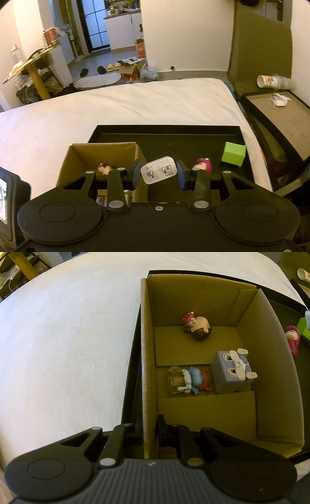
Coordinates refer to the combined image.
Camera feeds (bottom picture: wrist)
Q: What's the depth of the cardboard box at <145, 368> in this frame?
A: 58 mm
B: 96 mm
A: B
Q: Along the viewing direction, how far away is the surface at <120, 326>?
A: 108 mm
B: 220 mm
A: B
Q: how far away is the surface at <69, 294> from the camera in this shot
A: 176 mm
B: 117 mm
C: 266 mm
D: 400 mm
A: C
